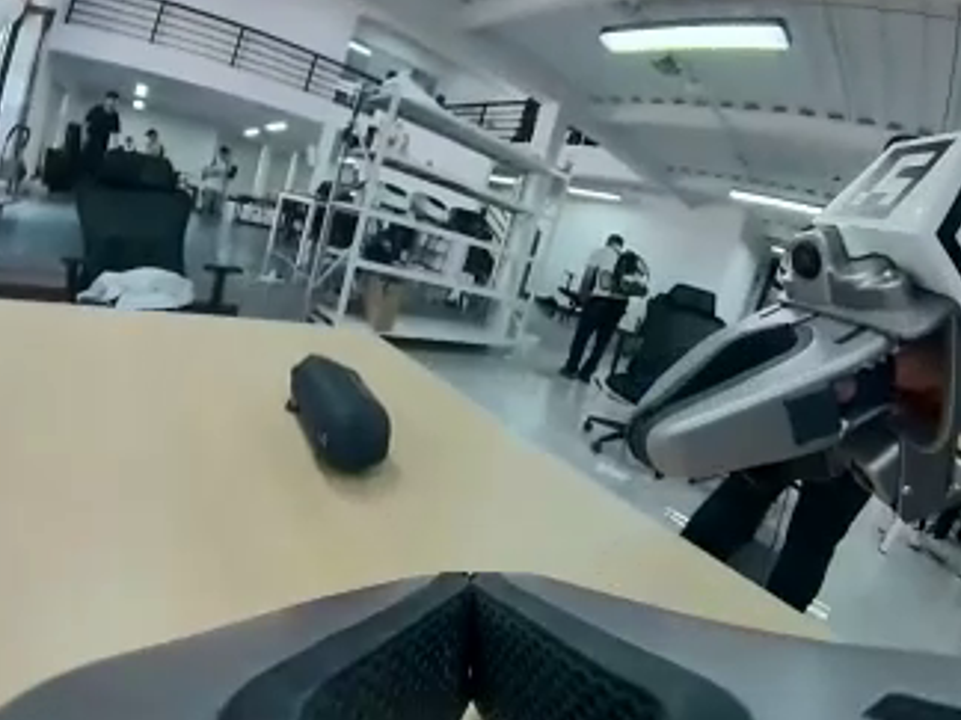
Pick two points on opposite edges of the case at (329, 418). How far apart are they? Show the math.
Actual size ≈ 6.8 cm
Edge pixels: (304, 432), (375, 395)
Size in pixels = √((375 - 304)² + (432 - 395)²) = 80 px
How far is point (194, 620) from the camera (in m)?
0.19
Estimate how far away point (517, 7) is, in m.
2.66
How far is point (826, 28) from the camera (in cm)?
182.0
